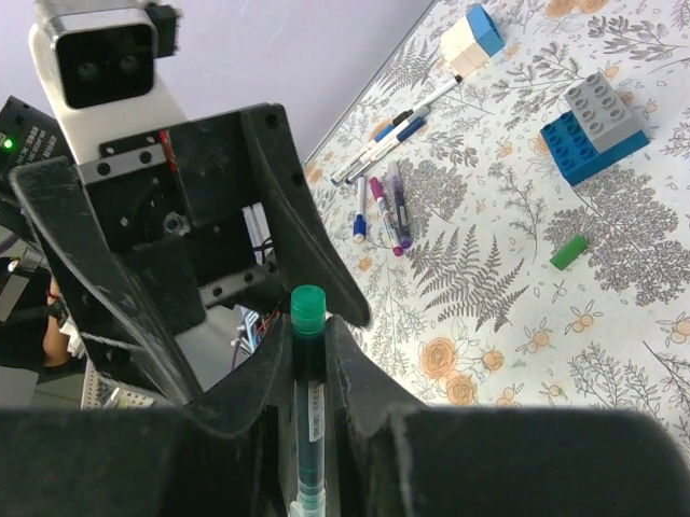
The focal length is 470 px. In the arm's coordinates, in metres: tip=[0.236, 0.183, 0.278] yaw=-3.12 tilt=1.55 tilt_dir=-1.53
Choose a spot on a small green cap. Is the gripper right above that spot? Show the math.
Small green cap: at (306, 307)
Where the gripper would land: (637, 471)
Offset right in the picture ≈ 0.014 m, ignoring height (the point only appears left of the landing spot because of the viewpoint)
Offset up in the picture ≈ -0.008 m, ignoring height (the point only appears above the landing spot because of the viewpoint)
Picture right, in the arm's axes = (cos(yaw), sin(yaw)) = (cos(-3.12), sin(-3.12)) = (-1.000, -0.022)
Picture up, in the arm's axes = (-sin(yaw), cos(yaw)) = (0.022, -1.000)
Move = offset right × picture right + offset up × picture up = 0.014 × (-1.000, -0.022) + (-0.008) × (0.022, -1.000) = (-0.014, 0.008) m
Target = tip + move = (0.236, 0.183) + (-0.014, 0.008) = (0.222, 0.191) m
Distance to move = √((-0.014)² + 0.008²) = 0.016 m
Lined up (within 0.02 m)? 0.016 < 0.02, so yes
